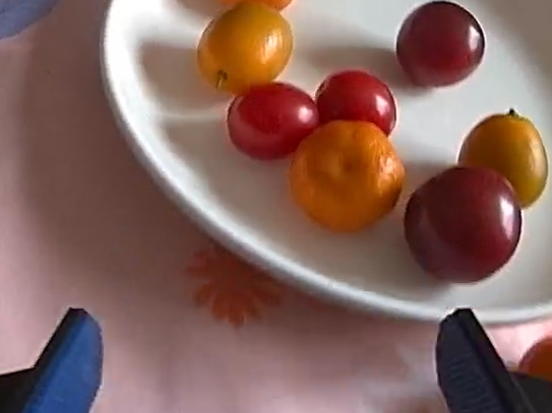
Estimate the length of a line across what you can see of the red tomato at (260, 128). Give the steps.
True size ≈ 3.0 cm
Endpoints: (241, 150), (296, 88)
Size in pixels = √((296 - 241)² + (150 - 88)²) = 83 px
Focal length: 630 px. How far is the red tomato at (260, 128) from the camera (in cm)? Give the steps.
Distance from the camera = focal length × true size / size in pixels = 630 × 3.0 / 83 = 22.8 cm
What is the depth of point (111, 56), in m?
0.22
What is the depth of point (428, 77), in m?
0.27
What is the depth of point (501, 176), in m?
0.21
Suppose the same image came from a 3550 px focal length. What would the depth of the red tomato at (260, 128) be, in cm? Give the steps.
Distance from the camera = focal length × true size / size in pixels = 3550 × 3.0 / 83 = 128.3 cm
